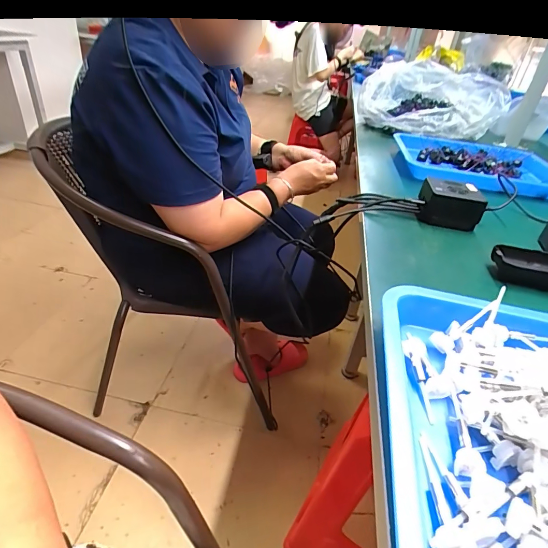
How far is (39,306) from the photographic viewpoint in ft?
4.589

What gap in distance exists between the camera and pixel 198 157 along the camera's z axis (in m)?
0.628

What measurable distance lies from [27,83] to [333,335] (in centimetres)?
233.4

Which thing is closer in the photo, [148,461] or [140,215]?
[148,461]

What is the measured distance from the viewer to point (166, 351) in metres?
1.298

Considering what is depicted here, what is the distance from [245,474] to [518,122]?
1.223m

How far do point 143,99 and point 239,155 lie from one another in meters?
0.216

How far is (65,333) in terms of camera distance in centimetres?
136.2

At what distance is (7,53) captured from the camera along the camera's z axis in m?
2.090

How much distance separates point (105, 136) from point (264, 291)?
41.4 centimetres

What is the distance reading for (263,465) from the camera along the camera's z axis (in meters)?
0.947

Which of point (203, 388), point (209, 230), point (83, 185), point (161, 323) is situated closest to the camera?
point (209, 230)

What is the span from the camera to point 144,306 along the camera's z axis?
0.883m

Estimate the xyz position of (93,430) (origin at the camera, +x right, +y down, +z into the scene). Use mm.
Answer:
(-173, 150, 347)

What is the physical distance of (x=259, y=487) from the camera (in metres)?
0.898

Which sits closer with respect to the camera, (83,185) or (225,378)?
(83,185)

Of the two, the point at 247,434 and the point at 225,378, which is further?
the point at 225,378

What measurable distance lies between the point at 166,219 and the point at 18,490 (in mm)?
504

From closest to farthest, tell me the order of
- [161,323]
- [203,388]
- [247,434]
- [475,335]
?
[475,335]
[247,434]
[203,388]
[161,323]

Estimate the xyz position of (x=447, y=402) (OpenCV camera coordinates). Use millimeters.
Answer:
(129, 96, 269)

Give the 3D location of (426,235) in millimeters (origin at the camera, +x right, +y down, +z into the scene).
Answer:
(215, -55, 511)

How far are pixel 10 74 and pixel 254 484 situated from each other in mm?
2644

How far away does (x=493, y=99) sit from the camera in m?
0.938
